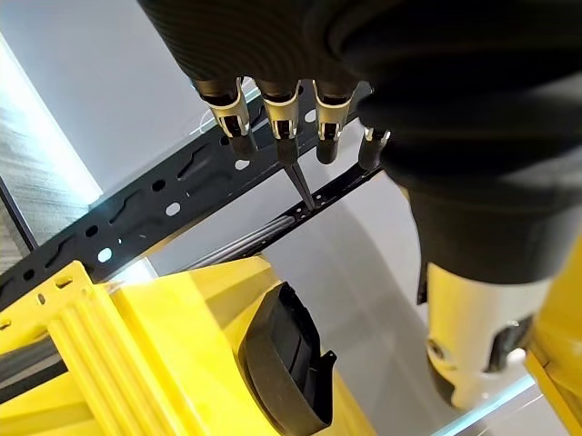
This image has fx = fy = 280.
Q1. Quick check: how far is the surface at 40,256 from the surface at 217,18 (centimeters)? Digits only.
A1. 24.6

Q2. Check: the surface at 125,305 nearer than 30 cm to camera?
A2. yes

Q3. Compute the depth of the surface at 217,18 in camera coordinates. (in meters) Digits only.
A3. 0.060

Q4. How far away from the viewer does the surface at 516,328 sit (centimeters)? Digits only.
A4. 6.3

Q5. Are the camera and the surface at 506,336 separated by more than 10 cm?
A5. no

